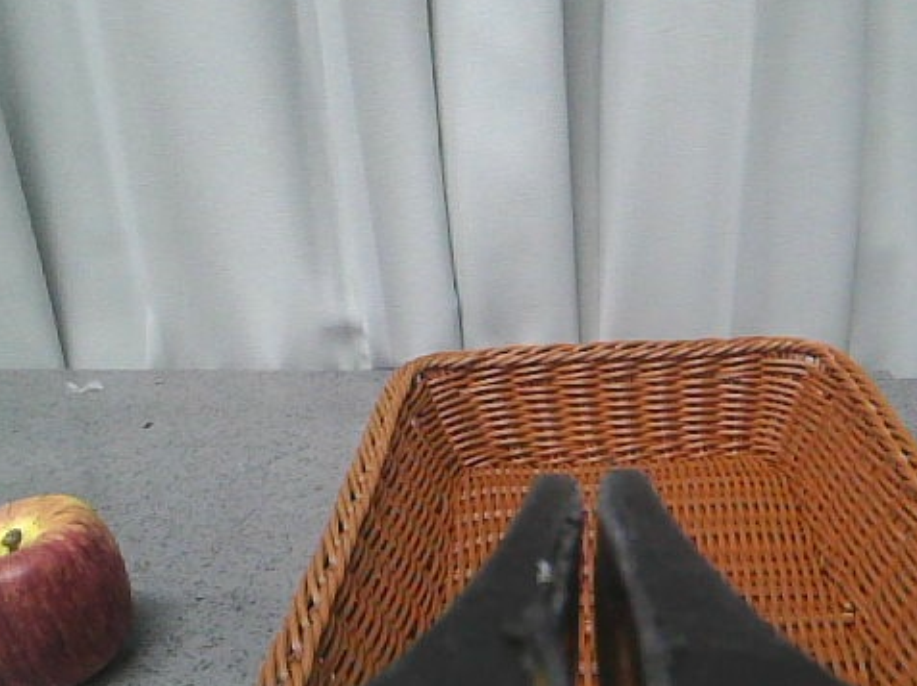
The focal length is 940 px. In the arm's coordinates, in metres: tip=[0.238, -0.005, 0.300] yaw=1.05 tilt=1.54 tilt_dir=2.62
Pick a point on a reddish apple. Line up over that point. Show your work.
Reddish apple: pixel (49, 575)
Where the gripper would land: below the image
Error right in the image ≈ -0.185 m
Error up in the image ≈ 0.192 m
Image right, in the arm's axes = (cos(yaw), sin(yaw)) = (cos(1.05), sin(1.05)) = (0.498, 0.867)
Image up, in the arm's axes = (-sin(yaw), cos(yaw)) = (-0.867, 0.498)
Move = error right × image right + error up × image up = -0.185 × (0.498, 0.867) + 0.192 × (-0.867, 0.498) = (-0.259, -0.065) m
Goal = tip + move = (0.238, -0.005) + (-0.259, -0.065) = (-0.021, -0.070) m
Length of the move = √((-0.259)² + (-0.065)²) = 0.267 m
Lined up before the move (within 0.02 m)? 0.267 ≥ 0.02, so no
